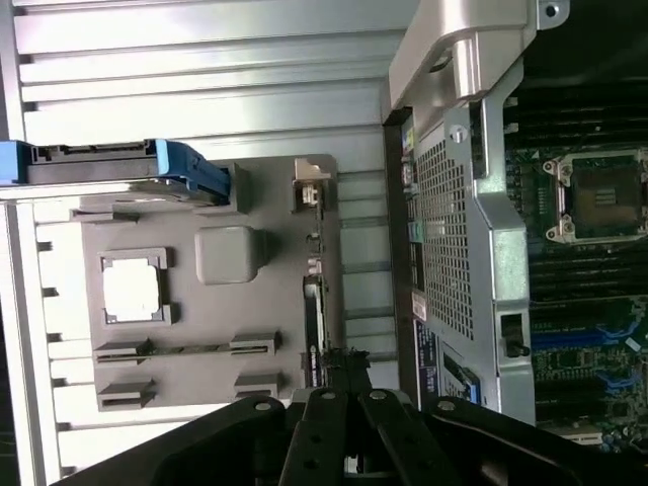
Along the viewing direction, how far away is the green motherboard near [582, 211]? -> ~32.6 cm.
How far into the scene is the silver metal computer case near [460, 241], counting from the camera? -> ~21.6 cm.
